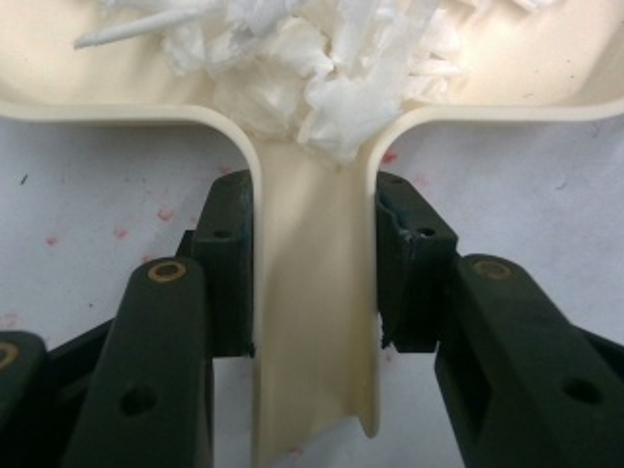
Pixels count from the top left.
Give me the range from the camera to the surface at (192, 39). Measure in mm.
88

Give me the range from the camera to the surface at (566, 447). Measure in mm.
44

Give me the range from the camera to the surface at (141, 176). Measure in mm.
104

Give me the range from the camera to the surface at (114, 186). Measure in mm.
104

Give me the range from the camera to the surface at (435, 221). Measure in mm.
79

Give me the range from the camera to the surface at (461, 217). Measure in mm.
115

